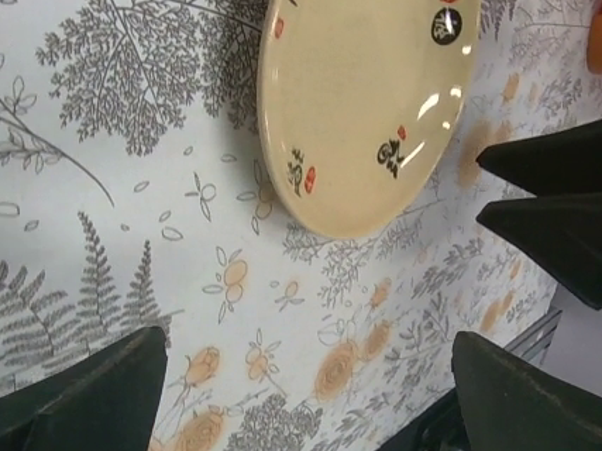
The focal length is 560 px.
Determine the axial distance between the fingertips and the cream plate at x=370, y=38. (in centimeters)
about 15.5 centimeters
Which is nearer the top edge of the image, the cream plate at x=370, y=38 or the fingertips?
the cream plate at x=370, y=38
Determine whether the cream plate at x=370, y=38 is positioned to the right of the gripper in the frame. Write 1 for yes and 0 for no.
1
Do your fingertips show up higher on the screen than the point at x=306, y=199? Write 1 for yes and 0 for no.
0
